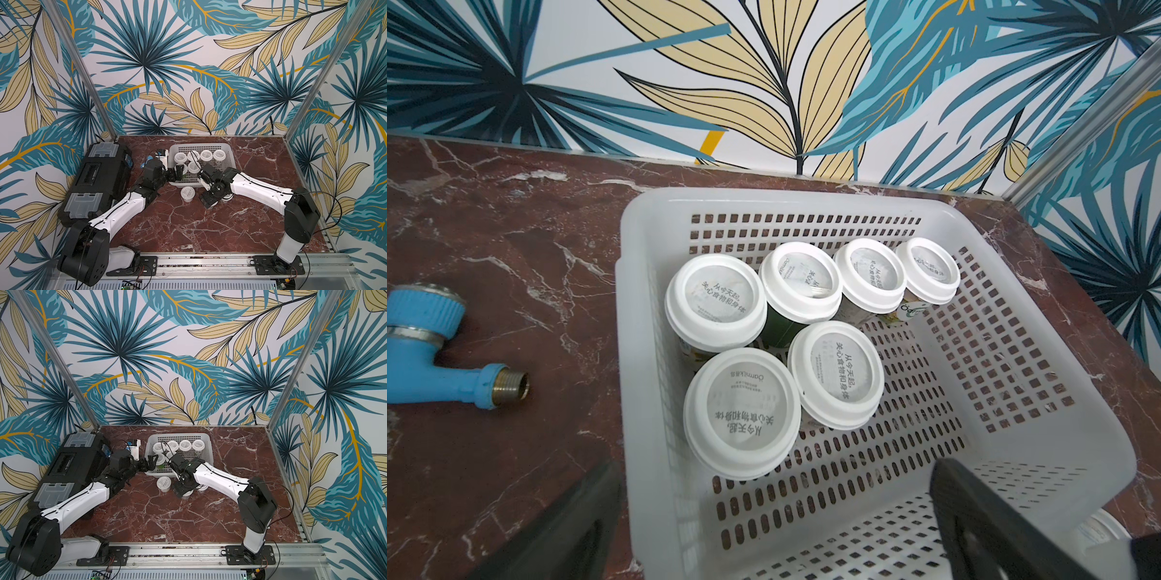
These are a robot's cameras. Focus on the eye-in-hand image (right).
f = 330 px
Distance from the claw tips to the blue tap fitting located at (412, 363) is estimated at 25.2 centimetres.
